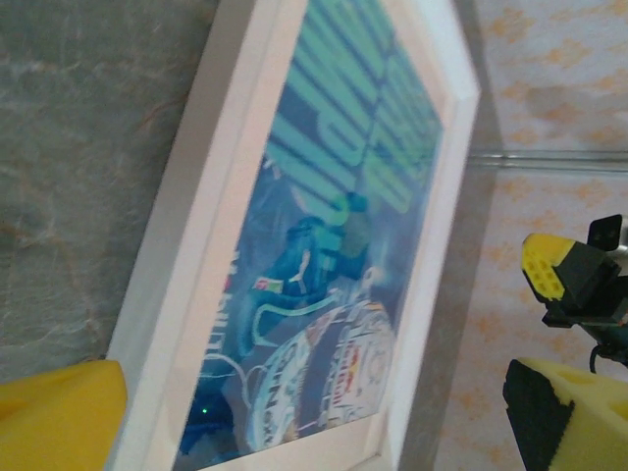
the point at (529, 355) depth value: 683 millimeters
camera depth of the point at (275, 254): 213 millimeters
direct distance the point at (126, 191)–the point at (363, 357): 249 millimeters
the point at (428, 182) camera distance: 400 millimeters
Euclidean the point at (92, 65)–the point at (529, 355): 773 millimeters
